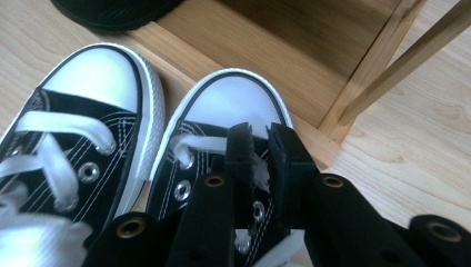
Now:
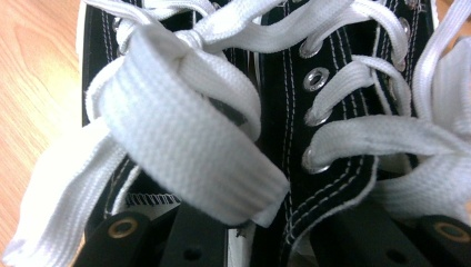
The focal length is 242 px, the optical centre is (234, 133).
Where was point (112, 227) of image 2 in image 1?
on the gripper
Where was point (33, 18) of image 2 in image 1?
out of view
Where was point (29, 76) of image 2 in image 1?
out of view
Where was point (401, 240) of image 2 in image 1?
on the gripper
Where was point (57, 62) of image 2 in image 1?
out of view
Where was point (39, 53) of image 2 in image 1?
out of view
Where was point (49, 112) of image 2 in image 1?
out of view
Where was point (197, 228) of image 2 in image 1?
on the gripper
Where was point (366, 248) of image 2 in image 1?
on the gripper
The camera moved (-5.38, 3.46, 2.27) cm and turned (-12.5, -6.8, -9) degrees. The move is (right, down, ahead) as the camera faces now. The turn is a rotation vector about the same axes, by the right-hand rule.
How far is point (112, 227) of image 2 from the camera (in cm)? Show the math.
Same point in image 1: it moves with the camera, so can't triangulate
Depth ≈ 5.8 cm
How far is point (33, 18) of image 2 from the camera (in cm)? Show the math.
Same point in image 1: out of view, so can't triangulate
Depth ≈ 15.7 cm
